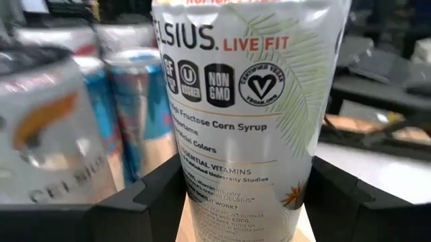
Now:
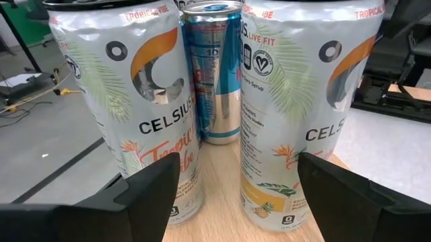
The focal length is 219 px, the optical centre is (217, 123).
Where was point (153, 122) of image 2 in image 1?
[47, 188]
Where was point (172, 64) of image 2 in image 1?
[71, 127]
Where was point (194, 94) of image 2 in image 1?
[121, 140]
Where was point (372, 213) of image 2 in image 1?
on the gripper
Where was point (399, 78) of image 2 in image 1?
hidden
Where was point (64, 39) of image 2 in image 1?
out of view
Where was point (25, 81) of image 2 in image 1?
out of view
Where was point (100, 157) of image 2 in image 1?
hidden
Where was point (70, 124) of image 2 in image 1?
out of view
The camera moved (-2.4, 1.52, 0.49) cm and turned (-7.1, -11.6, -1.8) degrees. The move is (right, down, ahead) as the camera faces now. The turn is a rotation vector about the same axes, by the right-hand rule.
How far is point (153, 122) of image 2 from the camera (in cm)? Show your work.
Match in image 1: (47, 188)
Lens distortion: small
With the camera's turn undone = (47, 188) rotated by (7.1, 11.6, 1.8) degrees = (111, 150)
Shift in x = 111 - 153 = -42 px
Pixels from centre = 111 - 217 = -106 px
Depth = (focal length * move right - pixels from centre * move ahead) / shift = (219 * (-2.4) - (-106) * 0.49) / (-42) = (-525.6 - (-51.94)) / (-42) = -473.66 / (-42) = 11.3 cm
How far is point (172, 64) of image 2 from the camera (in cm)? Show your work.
Match in image 1: (71, 127)
Lens distortion: small
With the camera's turn undone = (71, 127) rotated by (7.1, 11.6, 1.8) degrees = (128, 97)
Shift in x = 128 - 172 = -44 px
Pixels from centre = 128 - 217 = -89 px
Depth = (focal length * move right - pixels from centre * move ahead) / shift = (219 * (-2.4) - (-89) * 0.49) / (-44) = (-525.6 - (-43.61)) / (-44) = -481.99 / (-44) = 11.0 cm
